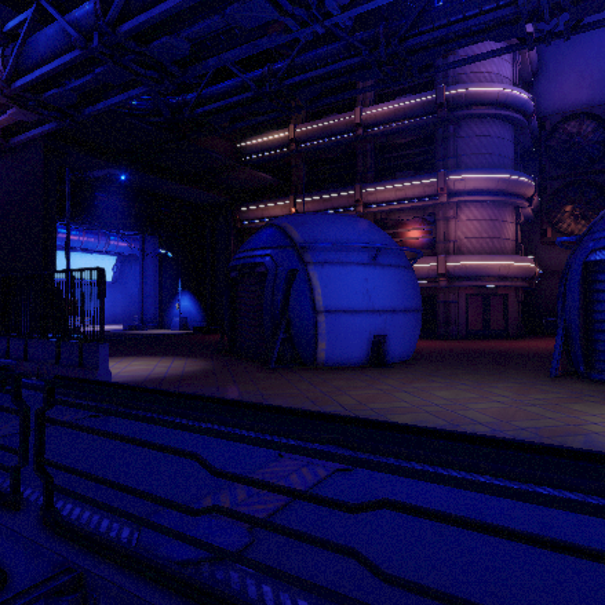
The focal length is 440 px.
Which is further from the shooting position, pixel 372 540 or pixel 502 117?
pixel 502 117

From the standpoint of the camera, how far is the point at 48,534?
143 inches

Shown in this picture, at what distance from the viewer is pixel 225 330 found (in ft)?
57.1

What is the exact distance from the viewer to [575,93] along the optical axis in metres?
28.5

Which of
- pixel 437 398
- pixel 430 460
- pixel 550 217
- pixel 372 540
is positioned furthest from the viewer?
pixel 550 217

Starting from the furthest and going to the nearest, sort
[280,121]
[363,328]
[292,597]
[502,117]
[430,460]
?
1. [280,121]
2. [502,117]
3. [363,328]
4. [430,460]
5. [292,597]

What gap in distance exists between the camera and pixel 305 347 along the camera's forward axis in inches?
531

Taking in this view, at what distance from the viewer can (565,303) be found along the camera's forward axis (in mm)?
11631

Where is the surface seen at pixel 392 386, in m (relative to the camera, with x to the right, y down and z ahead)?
(2.10, 1.96, 10.29)

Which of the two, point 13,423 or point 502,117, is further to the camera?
point 502,117

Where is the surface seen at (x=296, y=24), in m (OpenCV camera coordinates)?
(-0.12, -6.49, 10.19)

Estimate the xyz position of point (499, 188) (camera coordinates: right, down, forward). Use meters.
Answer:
(10.70, -6.21, 23.70)

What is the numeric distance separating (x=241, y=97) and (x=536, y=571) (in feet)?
63.5

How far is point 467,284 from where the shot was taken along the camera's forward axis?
2387 centimetres

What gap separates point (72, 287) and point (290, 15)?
8368 millimetres

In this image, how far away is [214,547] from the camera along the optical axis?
2741mm

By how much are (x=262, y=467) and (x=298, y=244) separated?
876cm

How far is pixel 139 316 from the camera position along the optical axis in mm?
37339

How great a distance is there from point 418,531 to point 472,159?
2438cm

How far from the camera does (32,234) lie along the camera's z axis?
19.9 meters

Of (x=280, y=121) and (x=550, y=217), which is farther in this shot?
(x=280, y=121)

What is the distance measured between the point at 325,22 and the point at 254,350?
10.0 metres

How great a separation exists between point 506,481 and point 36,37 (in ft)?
52.5
